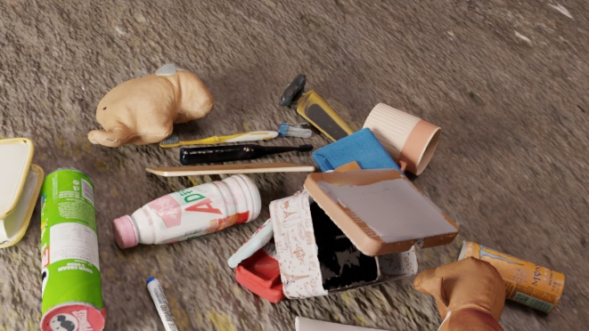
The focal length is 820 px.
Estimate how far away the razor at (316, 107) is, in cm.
132.9
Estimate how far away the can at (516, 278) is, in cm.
112.5
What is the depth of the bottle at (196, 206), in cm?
108.9
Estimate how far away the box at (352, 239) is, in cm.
100.4
